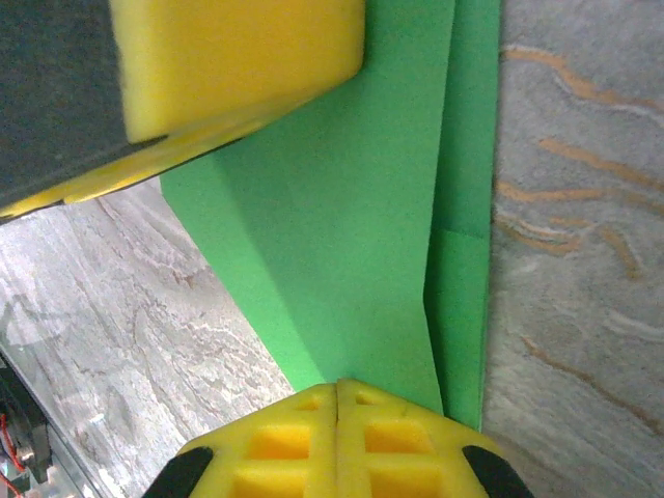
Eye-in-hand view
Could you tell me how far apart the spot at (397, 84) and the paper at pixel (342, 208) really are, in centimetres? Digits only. 2.5
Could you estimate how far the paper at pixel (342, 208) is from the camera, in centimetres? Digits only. 8.1
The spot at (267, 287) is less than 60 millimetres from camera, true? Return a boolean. false
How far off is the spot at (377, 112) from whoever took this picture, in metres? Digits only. 0.070
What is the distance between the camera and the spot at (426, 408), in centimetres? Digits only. 7.8
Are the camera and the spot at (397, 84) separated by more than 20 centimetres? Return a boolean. false
